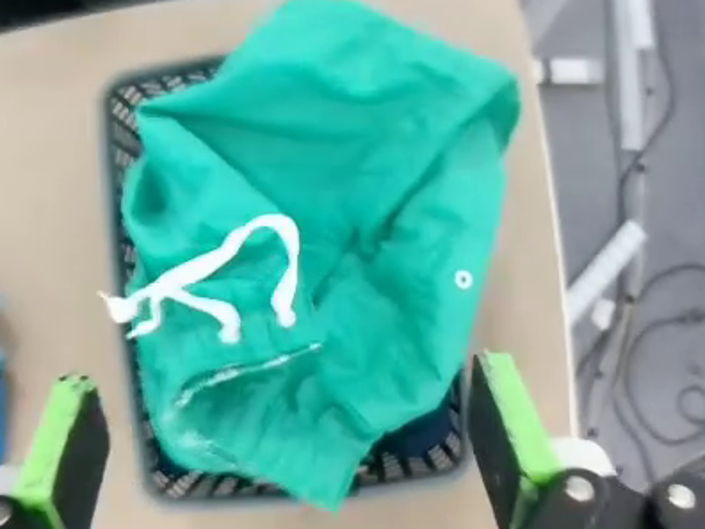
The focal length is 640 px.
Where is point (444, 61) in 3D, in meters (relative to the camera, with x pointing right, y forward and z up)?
(0.056, 0.374, 0.121)

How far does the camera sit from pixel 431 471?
41.6 centimetres

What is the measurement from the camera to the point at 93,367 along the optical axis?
531 mm

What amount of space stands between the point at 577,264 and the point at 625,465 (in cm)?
49.4

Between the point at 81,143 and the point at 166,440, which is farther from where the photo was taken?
the point at 81,143

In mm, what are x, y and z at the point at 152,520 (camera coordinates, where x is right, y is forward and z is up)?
(-173, 525, -228)

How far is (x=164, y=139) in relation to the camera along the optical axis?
38.2 cm

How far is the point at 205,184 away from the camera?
1.198 feet

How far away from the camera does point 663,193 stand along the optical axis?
1455 millimetres

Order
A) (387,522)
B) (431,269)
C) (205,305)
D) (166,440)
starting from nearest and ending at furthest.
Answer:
(205,305) < (166,440) < (431,269) < (387,522)

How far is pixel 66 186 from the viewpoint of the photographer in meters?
0.54

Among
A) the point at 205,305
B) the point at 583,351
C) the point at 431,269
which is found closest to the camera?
the point at 205,305

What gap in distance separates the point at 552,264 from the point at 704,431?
1.19 m

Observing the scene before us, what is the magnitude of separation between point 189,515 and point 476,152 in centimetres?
38.2

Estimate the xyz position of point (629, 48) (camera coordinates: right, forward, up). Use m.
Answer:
(0.701, 1.469, 0.530)

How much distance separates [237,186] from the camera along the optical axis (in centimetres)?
36.4

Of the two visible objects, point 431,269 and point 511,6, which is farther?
point 511,6

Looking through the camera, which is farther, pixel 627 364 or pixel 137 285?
pixel 627 364

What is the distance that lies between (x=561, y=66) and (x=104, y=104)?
128.0 cm

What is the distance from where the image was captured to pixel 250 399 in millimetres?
366

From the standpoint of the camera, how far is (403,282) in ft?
1.33

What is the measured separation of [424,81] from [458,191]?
0.07 m

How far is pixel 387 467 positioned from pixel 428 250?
0.15 m
